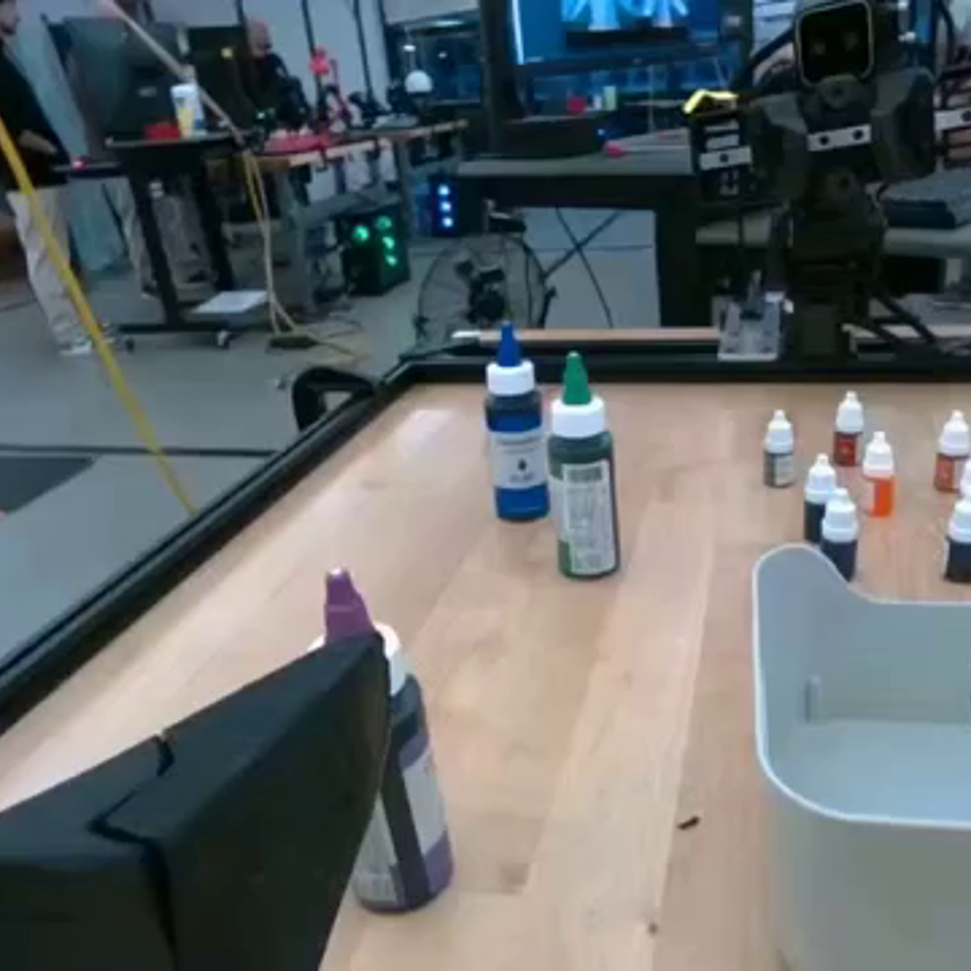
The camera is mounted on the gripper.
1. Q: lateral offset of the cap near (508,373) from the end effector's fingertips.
5.9 cm left
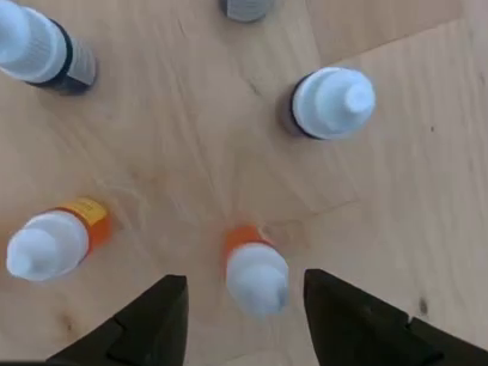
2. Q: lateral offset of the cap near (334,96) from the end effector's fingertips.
1.7 cm right
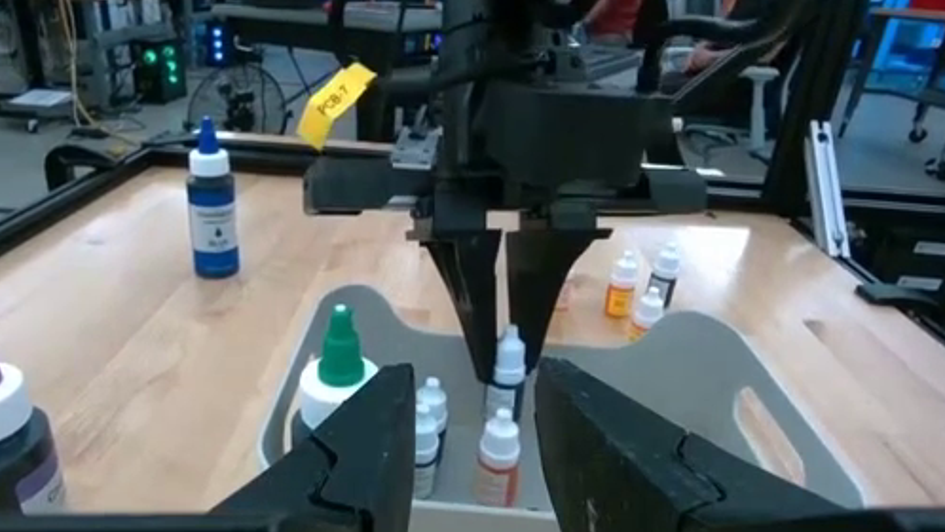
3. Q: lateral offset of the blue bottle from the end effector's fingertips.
15.3 cm left
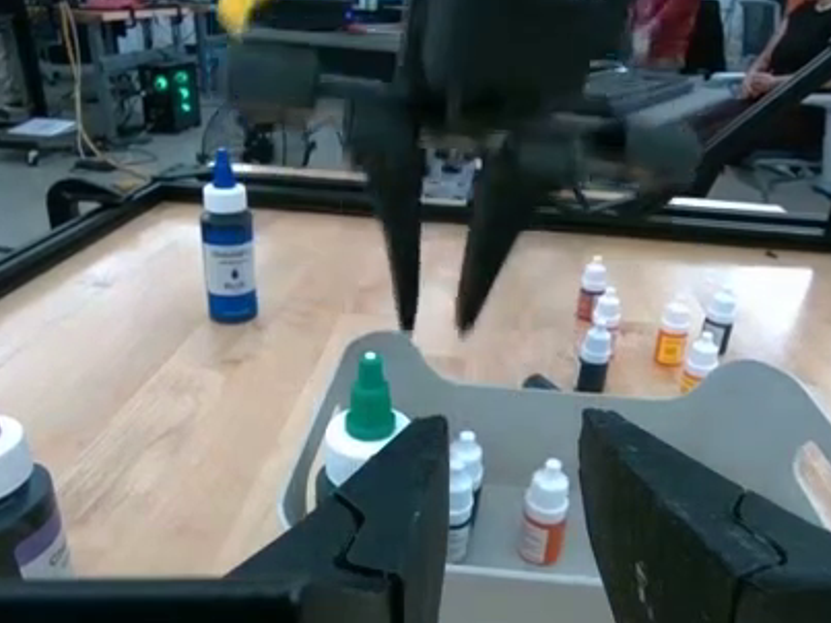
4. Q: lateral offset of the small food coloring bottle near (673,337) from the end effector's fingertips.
13.6 cm right
